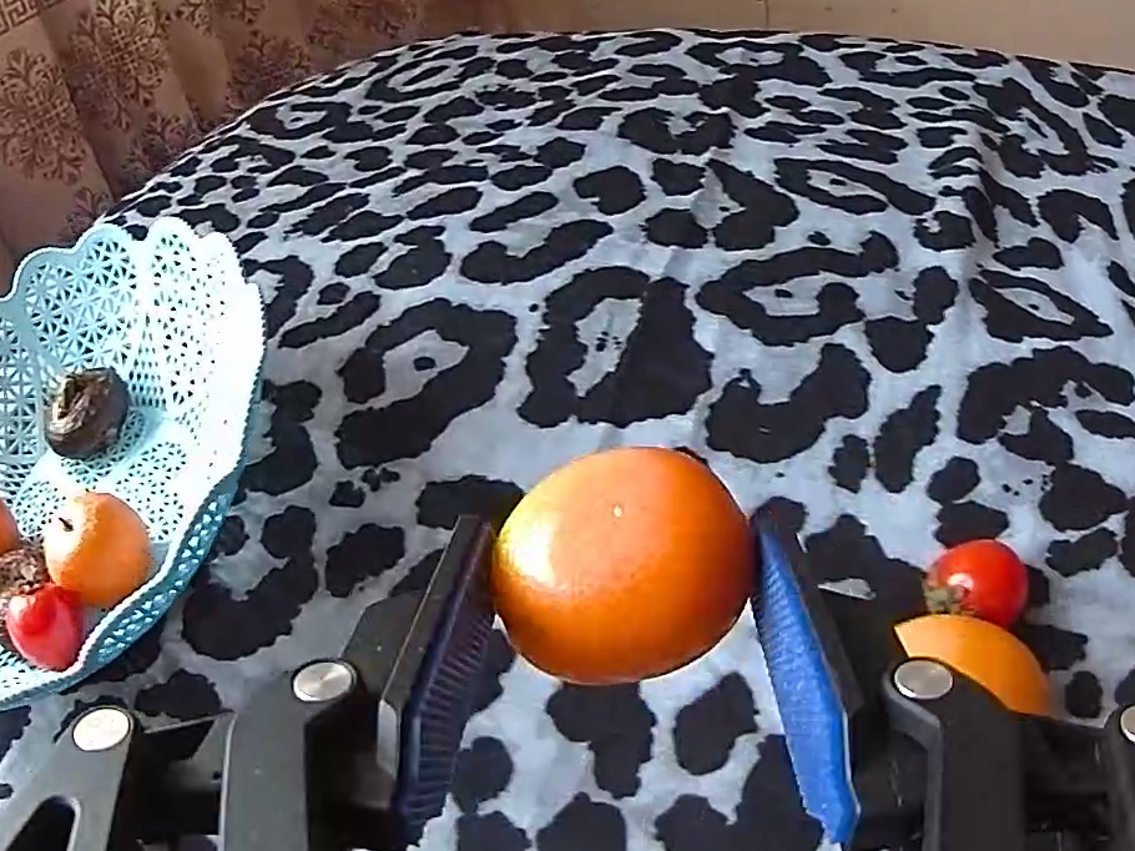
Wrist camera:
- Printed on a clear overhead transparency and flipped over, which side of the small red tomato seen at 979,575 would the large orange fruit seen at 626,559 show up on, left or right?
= right
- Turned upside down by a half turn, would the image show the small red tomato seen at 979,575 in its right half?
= no
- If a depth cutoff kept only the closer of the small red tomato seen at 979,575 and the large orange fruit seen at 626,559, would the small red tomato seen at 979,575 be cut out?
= yes
